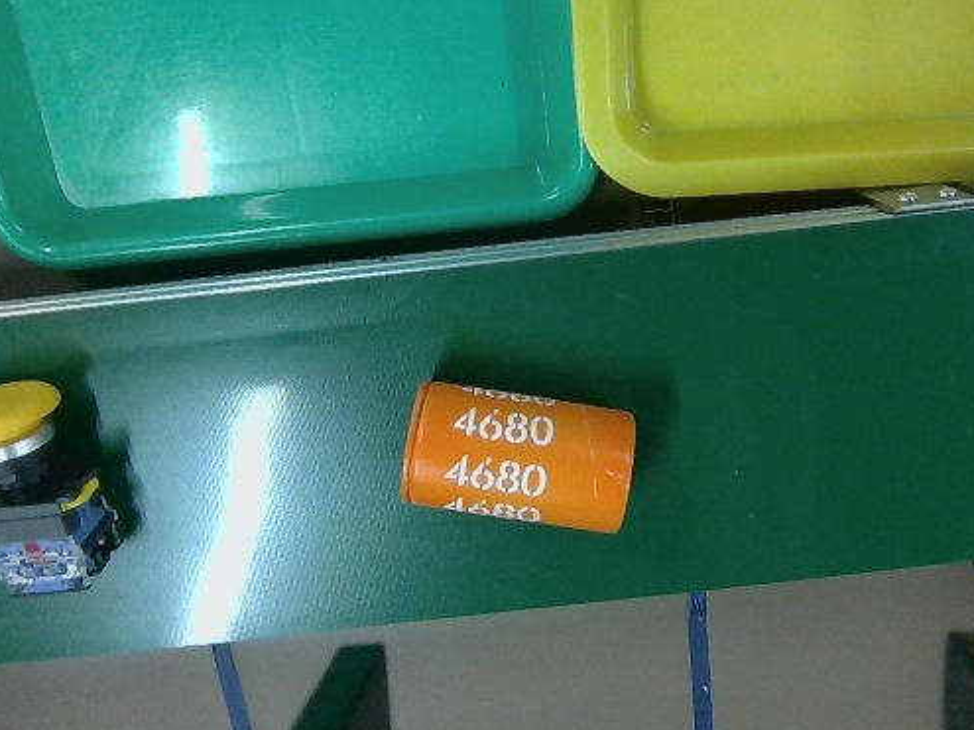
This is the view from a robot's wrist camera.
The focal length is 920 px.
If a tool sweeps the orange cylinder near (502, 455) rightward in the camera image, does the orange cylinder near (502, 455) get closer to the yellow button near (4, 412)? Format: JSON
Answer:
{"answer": "no"}
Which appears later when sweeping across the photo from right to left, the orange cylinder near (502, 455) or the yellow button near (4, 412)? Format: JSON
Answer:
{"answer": "the yellow button"}
